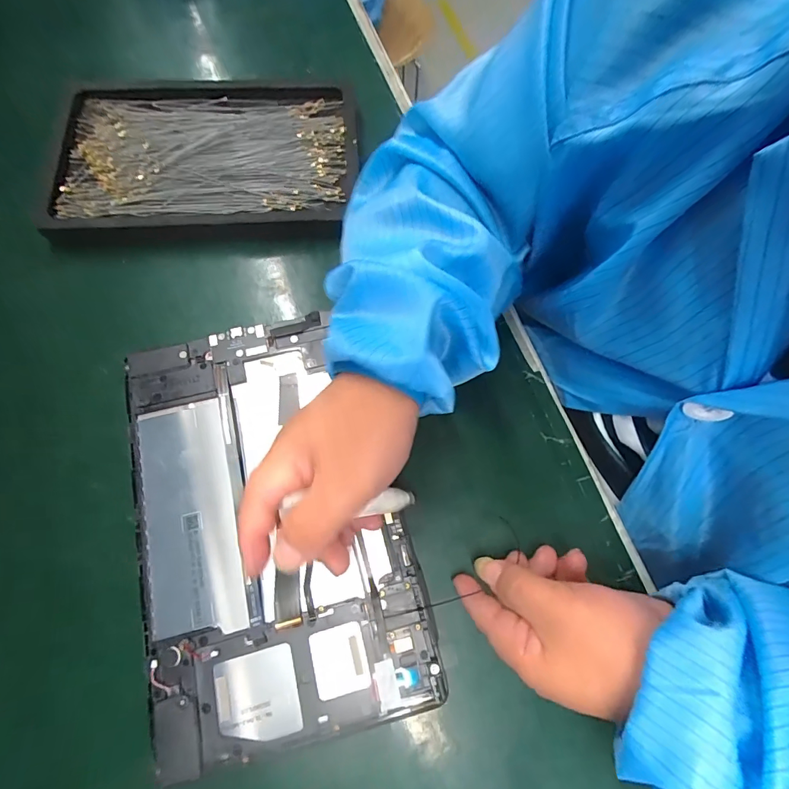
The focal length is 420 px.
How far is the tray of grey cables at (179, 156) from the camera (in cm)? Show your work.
Edge pixels: (56, 162), (358, 152)
Physical span ~ 25.5 cm
Span in pixels = sqrt((358 - 56)**2 + (162 - 152)**2) = 302 px
Distance from the camera = focal length * physical span / span in pixels = 420 * 25.5 / 302 = 35.5 cm
